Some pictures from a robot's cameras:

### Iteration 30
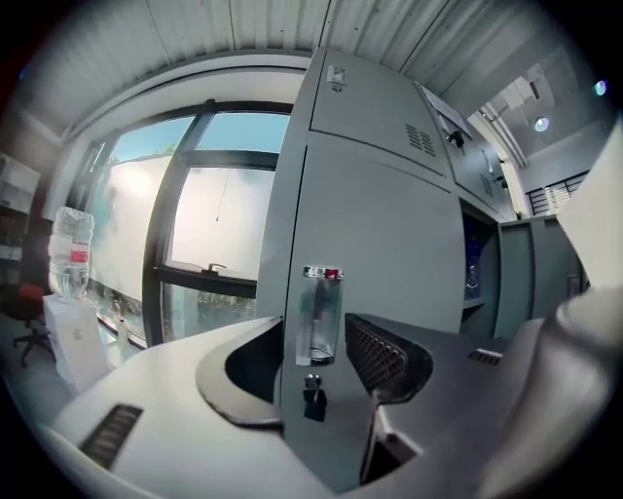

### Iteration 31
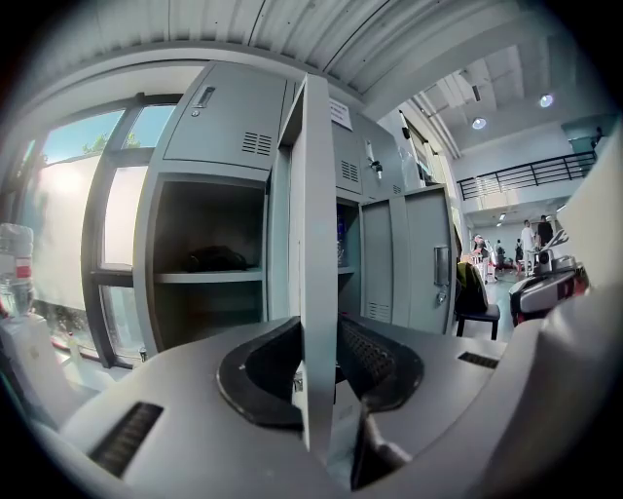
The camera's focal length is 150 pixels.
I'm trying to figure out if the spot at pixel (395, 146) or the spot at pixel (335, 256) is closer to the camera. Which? spot at pixel (335, 256)
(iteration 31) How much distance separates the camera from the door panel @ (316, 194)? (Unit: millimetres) 91
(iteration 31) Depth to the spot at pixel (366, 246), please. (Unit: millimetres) 449
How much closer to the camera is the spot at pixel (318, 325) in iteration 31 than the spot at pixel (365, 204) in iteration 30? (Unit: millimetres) 78
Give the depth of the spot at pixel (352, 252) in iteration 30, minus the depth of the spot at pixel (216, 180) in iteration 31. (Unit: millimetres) -115
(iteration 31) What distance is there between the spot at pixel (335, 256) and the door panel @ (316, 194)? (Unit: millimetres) 42
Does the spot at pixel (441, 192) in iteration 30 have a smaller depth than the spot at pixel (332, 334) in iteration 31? No
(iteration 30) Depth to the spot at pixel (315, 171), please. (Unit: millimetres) 160
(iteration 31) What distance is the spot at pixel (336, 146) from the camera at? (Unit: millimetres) 422
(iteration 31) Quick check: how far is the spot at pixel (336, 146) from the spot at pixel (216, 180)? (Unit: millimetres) 371
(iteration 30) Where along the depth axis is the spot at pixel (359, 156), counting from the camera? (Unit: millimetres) 174
